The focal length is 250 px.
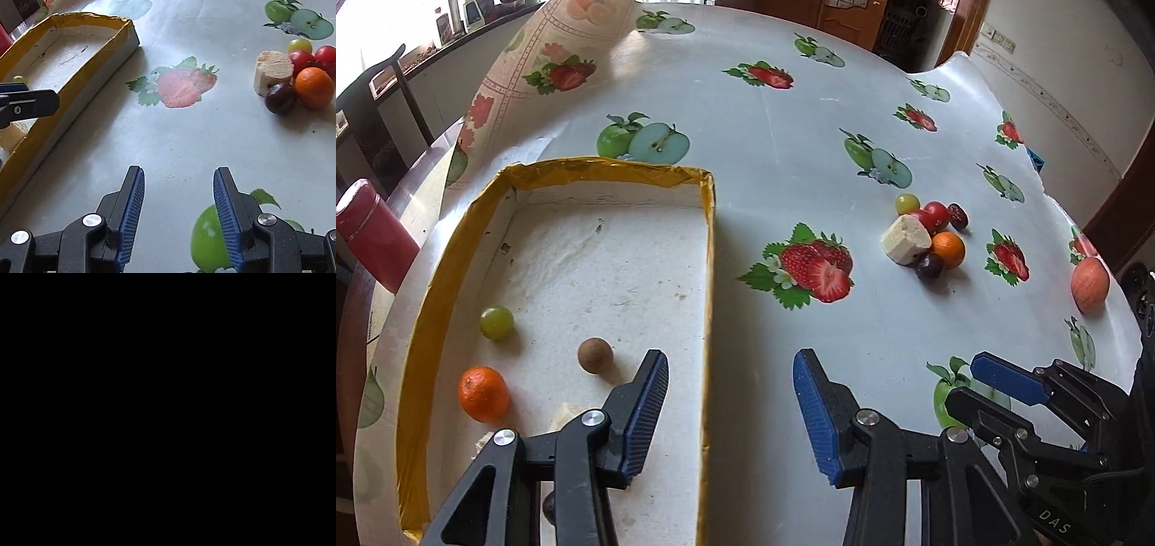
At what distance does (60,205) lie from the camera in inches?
7.51

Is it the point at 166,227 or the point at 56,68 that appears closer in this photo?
the point at 166,227

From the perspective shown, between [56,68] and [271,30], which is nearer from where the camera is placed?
[271,30]

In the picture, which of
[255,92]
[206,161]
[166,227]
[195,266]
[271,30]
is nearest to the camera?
[195,266]

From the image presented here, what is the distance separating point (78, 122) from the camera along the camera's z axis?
0.806 ft

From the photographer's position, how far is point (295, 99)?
0.576 feet

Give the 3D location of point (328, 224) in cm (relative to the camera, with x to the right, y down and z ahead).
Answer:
(10.2, 6.0, 12.8)

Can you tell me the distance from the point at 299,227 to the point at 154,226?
97mm

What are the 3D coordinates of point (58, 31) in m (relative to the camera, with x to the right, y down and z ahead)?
(-0.188, -0.173, 0.360)

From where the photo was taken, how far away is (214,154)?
7.39 inches

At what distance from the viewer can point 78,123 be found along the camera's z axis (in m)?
0.245

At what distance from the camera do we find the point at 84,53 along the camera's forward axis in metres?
0.321

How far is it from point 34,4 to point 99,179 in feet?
4.135

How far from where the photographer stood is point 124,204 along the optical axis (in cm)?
9.1

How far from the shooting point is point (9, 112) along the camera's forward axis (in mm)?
122

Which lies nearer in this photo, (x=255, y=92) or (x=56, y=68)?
(x=255, y=92)

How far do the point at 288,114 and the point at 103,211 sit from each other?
167 mm

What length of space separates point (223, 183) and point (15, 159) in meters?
0.181

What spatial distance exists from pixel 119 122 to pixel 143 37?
0.138 metres

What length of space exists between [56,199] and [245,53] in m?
0.237

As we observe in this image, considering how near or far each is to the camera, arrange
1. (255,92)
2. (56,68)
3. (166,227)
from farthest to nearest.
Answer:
1. (56,68)
2. (255,92)
3. (166,227)

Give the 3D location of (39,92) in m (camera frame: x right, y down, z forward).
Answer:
(-0.087, -0.028, 0.148)

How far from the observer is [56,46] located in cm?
35.6
